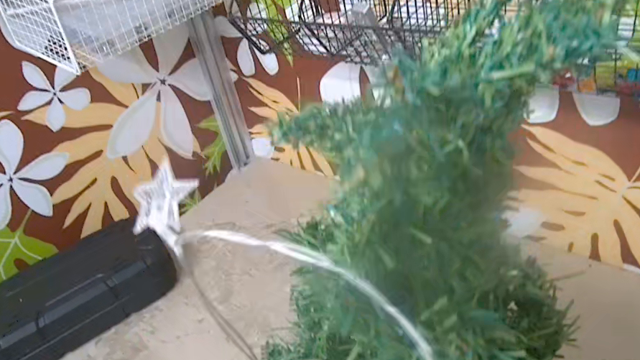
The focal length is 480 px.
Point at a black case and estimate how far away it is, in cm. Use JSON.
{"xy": [87, 287], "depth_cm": 63.7}
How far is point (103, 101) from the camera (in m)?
0.754
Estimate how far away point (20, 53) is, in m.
0.651
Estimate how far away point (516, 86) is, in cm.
16.8
